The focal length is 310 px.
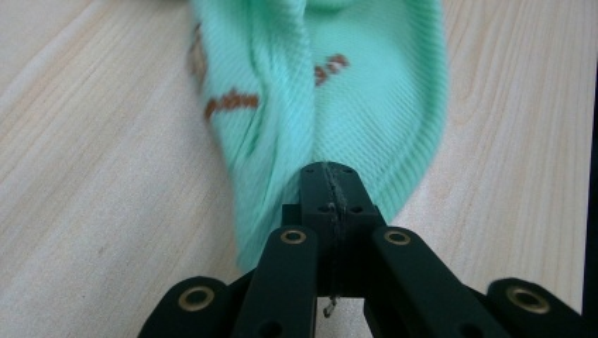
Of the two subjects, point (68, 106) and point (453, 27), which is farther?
point (453, 27)

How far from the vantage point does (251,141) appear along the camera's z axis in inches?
3.86

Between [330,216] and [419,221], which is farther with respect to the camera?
[419,221]

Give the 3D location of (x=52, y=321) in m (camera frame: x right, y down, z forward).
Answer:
(-0.072, 0.045, 0.089)

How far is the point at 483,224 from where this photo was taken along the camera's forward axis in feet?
0.412

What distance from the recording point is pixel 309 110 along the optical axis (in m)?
0.102

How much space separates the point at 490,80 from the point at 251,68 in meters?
0.120

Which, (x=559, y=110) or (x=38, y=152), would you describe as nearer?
(x=38, y=152)

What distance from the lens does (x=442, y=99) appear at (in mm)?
124

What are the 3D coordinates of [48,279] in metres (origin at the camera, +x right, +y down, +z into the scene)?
(-0.076, 0.034, 0.092)

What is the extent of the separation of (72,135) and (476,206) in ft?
0.515

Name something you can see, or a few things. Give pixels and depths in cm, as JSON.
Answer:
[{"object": "mint-green knit garment", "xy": [332, 90], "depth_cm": 11.3}]

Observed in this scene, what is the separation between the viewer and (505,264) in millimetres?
122

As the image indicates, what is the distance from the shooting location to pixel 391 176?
0.343 ft

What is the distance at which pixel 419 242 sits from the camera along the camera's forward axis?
0.219ft

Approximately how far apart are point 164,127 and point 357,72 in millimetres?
77

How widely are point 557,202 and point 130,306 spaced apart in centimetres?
17.6

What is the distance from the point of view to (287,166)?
0.315 feet
